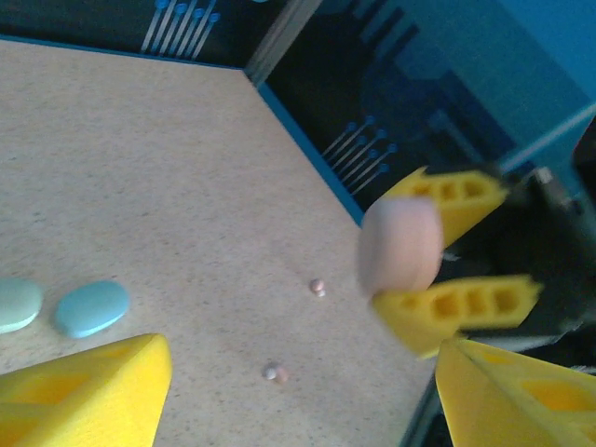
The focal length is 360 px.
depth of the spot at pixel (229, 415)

14 inches.

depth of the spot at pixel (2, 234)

13 inches.

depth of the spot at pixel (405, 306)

6 inches.

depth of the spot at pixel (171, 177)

19 inches.

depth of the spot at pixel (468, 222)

7 inches.

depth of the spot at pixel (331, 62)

29 inches.

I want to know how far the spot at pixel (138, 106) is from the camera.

21 inches.

